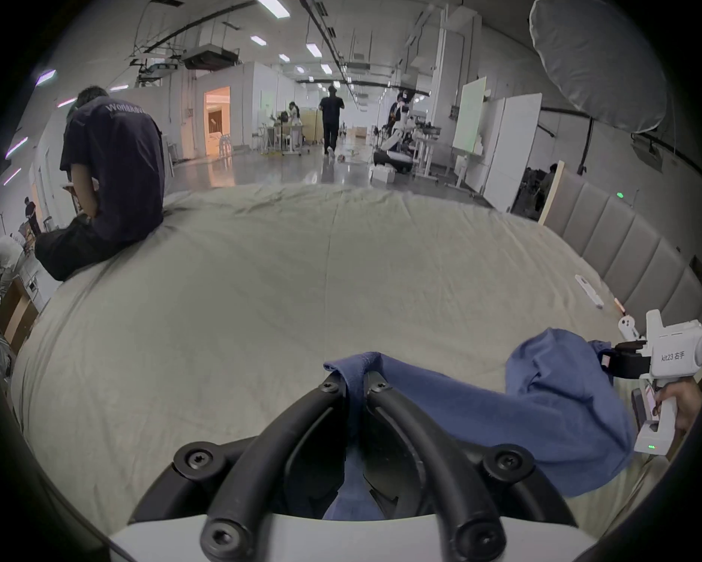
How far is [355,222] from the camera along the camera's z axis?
532mm

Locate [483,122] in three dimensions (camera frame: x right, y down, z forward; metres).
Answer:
(2.347, -2.831, 2.627)

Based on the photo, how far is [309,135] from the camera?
554.2 centimetres

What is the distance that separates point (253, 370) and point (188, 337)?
0.113m

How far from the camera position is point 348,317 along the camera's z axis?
29.0 cm

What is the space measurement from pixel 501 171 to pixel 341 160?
3065 millimetres

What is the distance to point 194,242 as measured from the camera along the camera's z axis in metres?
0.411

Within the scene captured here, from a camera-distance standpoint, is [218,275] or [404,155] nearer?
[218,275]

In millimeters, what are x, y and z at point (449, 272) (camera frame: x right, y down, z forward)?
(195, -17, 396)

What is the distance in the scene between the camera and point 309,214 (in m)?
0.553

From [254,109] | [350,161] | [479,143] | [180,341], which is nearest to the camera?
[180,341]

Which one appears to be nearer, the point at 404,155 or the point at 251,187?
the point at 251,187

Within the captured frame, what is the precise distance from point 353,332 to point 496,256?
452mm

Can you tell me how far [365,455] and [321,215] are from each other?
0.544 meters

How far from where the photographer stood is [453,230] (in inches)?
22.15

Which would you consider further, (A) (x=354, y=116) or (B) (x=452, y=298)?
(A) (x=354, y=116)

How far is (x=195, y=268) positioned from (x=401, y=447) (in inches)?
16.89

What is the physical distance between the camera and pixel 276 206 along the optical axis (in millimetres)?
582

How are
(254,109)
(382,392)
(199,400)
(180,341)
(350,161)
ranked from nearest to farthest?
(382,392) → (199,400) → (180,341) → (350,161) → (254,109)

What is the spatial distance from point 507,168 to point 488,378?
317.8 centimetres

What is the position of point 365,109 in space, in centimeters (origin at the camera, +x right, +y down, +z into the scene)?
(41.6, -515.3, 508.4)

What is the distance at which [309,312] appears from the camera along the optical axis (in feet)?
0.952

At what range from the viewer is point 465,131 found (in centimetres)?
290.1
